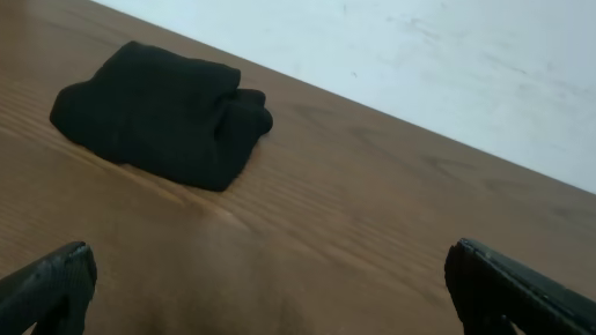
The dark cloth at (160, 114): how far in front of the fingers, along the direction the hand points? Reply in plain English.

Approx. 24.3 centimetres.

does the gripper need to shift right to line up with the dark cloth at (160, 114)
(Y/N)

N

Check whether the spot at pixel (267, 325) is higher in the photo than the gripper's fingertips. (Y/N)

N.

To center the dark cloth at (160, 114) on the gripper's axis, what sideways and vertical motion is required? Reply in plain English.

The gripper should go 10.3 centimetres left and 6.8 centimetres down.

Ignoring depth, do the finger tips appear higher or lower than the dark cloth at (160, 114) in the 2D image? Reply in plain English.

In the 2D image, the finger tips appear lower than the dark cloth at (160, 114).

